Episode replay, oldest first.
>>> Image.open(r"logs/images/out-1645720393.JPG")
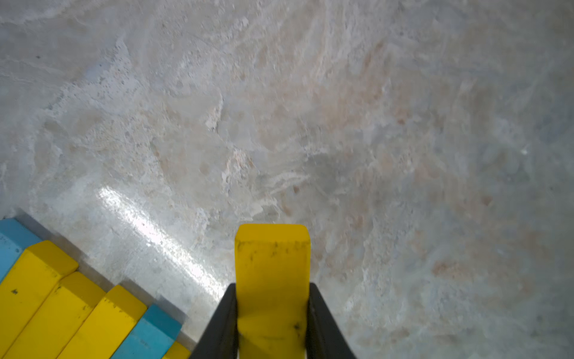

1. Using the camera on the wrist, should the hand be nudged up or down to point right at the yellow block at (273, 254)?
Up in the wrist-cam view.
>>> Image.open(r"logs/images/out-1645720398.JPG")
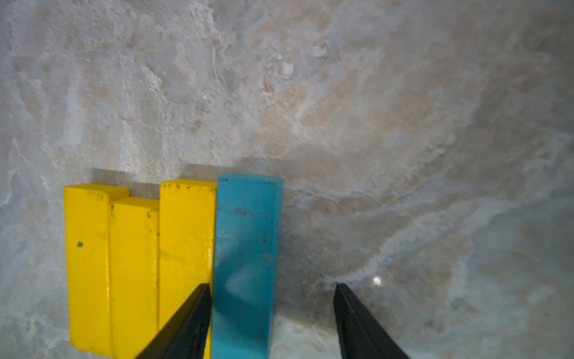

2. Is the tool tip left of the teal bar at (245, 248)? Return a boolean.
false
